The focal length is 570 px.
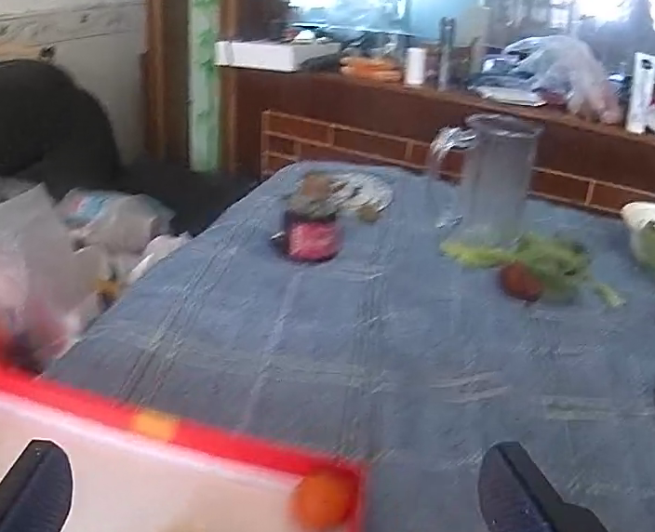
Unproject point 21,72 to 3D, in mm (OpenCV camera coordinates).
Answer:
(-690, -456, 1132)

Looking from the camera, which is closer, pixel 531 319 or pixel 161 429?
pixel 161 429

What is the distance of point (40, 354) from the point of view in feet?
2.514

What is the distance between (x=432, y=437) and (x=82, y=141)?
1187mm

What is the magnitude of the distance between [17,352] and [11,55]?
89.9 cm

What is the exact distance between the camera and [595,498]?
317 millimetres

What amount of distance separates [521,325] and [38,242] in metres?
0.657

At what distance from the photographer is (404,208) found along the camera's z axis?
71.8 centimetres

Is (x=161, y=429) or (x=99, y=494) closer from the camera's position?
(x=99, y=494)

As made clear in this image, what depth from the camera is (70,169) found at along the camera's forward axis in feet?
3.995

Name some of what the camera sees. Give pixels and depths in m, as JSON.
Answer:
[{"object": "red-rimmed tray", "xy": [132, 421], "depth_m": 0.315}]

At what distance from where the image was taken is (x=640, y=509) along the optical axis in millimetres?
306

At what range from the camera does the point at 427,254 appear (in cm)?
61.0

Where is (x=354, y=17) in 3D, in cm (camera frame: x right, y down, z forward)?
(8.0, -64.1, 138.6)

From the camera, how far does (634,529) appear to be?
29.2 cm

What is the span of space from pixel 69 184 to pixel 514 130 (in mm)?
1011

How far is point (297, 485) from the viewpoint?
287 mm

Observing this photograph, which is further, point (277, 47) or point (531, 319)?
point (277, 47)
